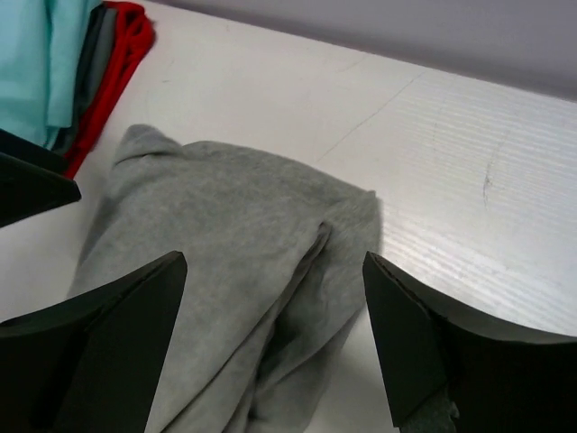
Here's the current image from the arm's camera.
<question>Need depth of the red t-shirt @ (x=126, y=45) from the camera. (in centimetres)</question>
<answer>37.6 cm</answer>
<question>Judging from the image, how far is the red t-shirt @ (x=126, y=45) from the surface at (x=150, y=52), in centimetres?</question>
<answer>2.4 cm</answer>
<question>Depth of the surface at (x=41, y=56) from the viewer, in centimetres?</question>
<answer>33.1 cm</answer>
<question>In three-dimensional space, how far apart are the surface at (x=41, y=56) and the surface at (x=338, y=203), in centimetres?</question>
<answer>31.5 cm</answer>
